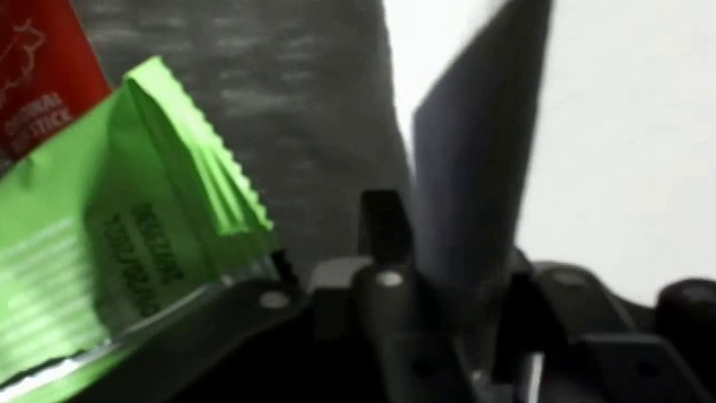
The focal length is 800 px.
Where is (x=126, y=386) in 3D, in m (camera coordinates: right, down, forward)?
(-0.029, 0.023, 0.099)

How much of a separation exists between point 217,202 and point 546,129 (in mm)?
233

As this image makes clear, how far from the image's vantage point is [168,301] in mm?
147

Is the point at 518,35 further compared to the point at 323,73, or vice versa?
the point at 323,73

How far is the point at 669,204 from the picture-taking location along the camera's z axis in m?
0.359

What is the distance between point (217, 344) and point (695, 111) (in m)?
0.282

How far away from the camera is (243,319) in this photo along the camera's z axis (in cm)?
11.4

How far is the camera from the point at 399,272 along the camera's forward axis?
0.131 m

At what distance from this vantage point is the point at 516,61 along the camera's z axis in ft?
0.380

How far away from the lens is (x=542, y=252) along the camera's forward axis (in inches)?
15.01

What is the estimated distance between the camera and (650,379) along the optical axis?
0.328 ft

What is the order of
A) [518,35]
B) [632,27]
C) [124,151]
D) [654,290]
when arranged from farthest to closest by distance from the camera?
[654,290] → [632,27] → [124,151] → [518,35]

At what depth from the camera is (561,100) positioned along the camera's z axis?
344mm

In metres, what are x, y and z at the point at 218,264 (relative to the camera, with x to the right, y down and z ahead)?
(-0.026, 0.012, 0.147)

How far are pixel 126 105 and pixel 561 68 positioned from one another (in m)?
0.233

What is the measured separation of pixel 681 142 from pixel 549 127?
0.052 metres

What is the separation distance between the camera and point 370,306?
0.122 metres

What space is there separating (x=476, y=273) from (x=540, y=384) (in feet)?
0.064

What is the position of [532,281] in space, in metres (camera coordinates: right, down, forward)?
(0.027, 0.013, 0.131)

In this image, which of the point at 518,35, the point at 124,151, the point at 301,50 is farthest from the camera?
the point at 301,50

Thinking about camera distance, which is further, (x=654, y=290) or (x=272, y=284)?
(x=654, y=290)

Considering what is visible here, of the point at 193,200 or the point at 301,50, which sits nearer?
the point at 193,200

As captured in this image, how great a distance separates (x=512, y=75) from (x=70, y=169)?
82 mm
